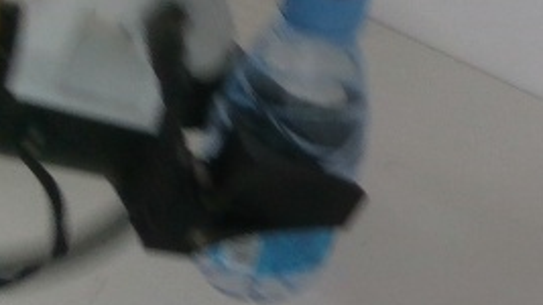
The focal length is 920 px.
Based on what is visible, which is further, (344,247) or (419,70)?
(419,70)

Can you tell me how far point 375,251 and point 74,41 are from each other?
313 millimetres

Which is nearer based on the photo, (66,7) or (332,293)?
(66,7)

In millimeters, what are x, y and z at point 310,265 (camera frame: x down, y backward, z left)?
(48, -389, -16)

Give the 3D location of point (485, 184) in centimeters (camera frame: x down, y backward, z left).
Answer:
(2.1, -63.2, -14.8)

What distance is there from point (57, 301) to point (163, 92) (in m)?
0.270

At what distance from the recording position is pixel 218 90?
1.154ft

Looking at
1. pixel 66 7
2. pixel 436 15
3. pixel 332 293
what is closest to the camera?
pixel 66 7

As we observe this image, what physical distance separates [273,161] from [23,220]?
1.039ft

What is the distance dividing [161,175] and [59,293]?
0.254 meters

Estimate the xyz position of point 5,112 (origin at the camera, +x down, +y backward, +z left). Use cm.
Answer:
(-1.2, -32.5, 8.6)

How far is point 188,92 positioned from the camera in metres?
0.339

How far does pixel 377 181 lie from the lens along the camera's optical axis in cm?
63.8

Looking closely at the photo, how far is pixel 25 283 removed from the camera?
0.574 m

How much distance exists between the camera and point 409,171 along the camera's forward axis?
64.6 centimetres

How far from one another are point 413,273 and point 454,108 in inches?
7.16

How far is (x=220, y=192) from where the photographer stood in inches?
13.57

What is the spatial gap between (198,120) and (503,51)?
16.33 inches

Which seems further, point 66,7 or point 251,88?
point 251,88

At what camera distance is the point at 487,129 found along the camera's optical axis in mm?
682

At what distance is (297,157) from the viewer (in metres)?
0.351

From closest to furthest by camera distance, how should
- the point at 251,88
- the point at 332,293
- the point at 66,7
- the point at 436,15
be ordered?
the point at 66,7 < the point at 251,88 < the point at 332,293 < the point at 436,15

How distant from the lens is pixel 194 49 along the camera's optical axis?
331 millimetres
